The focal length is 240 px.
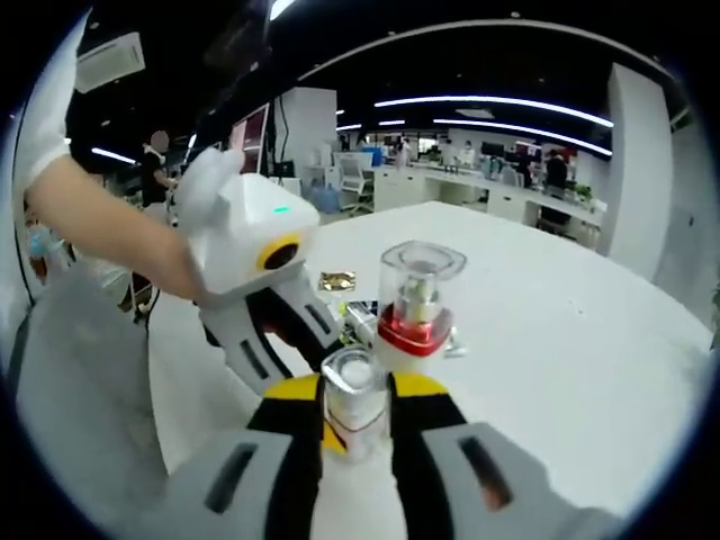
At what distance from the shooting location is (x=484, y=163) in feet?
15.045

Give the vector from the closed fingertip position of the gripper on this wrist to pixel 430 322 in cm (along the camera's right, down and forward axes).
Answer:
(2.6, -2.7, -1.1)

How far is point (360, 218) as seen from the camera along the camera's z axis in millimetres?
787

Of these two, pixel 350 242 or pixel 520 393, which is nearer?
pixel 520 393

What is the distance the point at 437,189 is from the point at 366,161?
48.86 inches

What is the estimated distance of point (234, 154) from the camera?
0.109 m

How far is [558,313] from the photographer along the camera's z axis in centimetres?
29.9

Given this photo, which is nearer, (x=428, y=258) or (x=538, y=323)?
(x=428, y=258)

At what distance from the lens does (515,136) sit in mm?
4109

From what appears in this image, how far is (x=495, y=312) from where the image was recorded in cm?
32.2

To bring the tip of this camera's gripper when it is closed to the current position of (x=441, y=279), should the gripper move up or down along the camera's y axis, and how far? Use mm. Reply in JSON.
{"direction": "up", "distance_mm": 50}

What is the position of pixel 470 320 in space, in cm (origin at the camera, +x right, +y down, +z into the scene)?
(16.6, 7.6, 31.2)

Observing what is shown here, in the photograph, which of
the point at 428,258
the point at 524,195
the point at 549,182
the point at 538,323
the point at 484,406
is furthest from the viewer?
the point at 549,182

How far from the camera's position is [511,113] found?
12.562ft

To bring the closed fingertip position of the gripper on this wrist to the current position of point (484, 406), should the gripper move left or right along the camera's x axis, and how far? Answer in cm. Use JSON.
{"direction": "right", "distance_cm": 11.8}

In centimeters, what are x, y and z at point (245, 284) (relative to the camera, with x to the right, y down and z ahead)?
(-6.4, 0.9, 12.3)

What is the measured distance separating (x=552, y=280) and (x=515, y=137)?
19.578 ft

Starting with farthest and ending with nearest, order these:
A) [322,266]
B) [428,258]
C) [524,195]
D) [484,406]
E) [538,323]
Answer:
1. [524,195]
2. [322,266]
3. [538,323]
4. [484,406]
5. [428,258]

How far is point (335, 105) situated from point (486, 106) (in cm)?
349.9

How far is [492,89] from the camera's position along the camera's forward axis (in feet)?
9.593

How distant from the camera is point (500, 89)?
2798mm

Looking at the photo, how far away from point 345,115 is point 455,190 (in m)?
3.809

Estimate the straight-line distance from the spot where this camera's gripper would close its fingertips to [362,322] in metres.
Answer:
0.143

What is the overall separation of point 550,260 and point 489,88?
459.5 centimetres

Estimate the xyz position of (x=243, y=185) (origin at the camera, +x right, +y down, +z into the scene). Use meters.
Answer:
(-0.060, -0.044, 0.107)

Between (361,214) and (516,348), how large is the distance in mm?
3338
